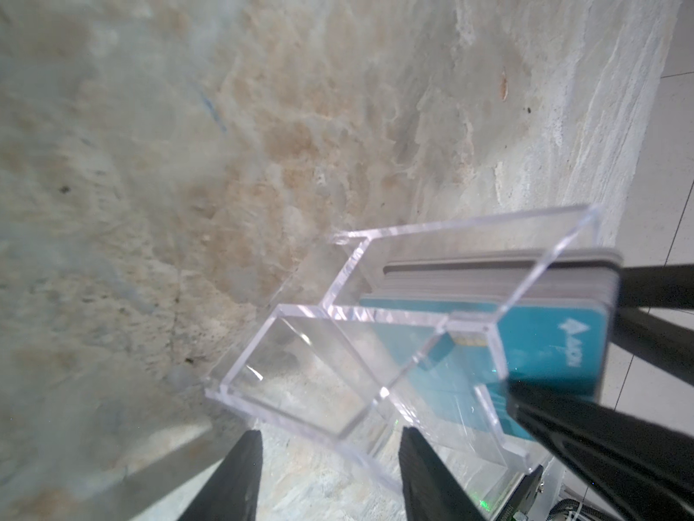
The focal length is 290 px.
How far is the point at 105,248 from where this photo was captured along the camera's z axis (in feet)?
0.202

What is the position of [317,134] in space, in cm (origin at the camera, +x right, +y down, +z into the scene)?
(-1.0, -3.6, 9.1)

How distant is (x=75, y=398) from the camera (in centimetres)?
6.2

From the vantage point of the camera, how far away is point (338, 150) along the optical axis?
9.7 centimetres

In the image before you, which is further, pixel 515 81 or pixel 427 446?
pixel 515 81

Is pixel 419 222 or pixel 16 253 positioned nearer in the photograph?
pixel 16 253

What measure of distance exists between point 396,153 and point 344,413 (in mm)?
104

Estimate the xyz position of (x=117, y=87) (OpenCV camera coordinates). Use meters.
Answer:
(-0.048, -0.034, 0.059)

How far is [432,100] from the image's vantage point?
123mm

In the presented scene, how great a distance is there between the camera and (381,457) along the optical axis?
15.3 cm

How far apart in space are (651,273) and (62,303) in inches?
7.69

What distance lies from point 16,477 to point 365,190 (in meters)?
0.117

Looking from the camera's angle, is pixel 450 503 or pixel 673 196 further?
pixel 673 196

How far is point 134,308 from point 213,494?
4.5 cm

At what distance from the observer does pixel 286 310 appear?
0.314 ft

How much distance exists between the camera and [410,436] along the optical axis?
8.6 centimetres

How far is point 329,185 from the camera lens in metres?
0.097
